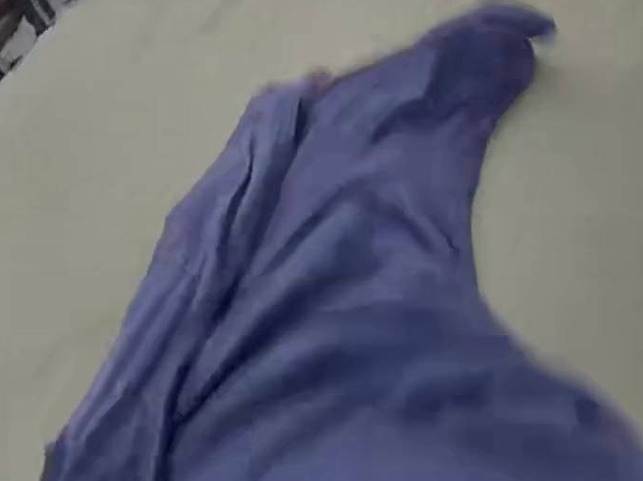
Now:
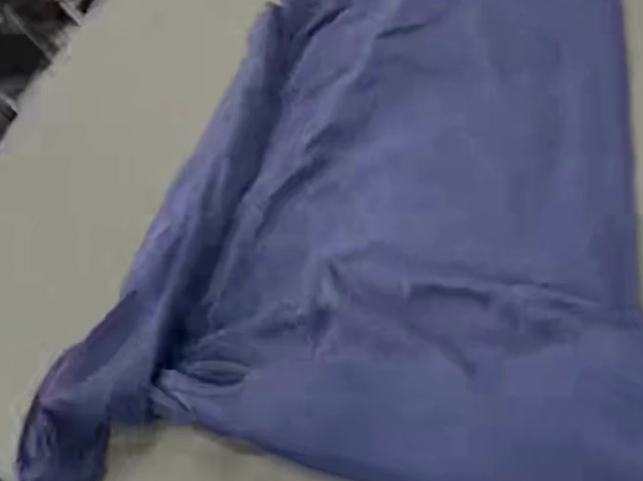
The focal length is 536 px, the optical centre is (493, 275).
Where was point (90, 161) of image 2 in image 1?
[60, 189]
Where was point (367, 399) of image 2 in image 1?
out of view
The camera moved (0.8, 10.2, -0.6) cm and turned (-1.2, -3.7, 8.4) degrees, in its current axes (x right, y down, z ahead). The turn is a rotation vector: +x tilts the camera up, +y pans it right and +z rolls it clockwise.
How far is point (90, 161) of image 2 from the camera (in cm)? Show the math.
Match in image 1: (60, 189)
Lens distortion: too large to triangulate
Depth by eye ≈ 52.8 cm
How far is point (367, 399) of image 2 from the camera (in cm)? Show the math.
Match in image 1: out of view, so can't triangulate
Depth by eye ≈ 24.8 cm
